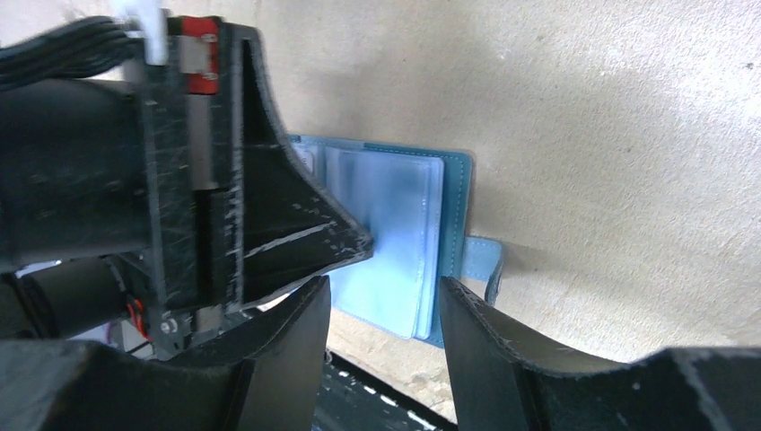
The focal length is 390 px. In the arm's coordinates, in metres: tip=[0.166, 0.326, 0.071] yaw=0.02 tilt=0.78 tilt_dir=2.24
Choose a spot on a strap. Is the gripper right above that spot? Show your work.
Strap: pixel (485, 250)
Where the gripper would land: (438, 254)
Error right in the picture ≈ 0.021 m
Error up in the picture ≈ 0.003 m
Picture right, in the arm's axes = (cos(yaw), sin(yaw)) = (cos(0.02), sin(0.02)) = (1.000, 0.020)
Picture up, in the arm's axes = (-sin(yaw), cos(yaw)) = (-0.020, 1.000)
Move = error right × picture right + error up × picture up = 0.021 × (1.000, 0.020) + 0.003 × (-0.020, 1.000) = (0.021, 0.003) m
Target = tip + move = (0.166, 0.326) + (0.021, 0.003) = (0.187, 0.329) m
Length of the move = √(0.021² + 0.003²) = 0.021 m
Lined up (within 0.02 m)? 0.021 ≥ 0.02, so no
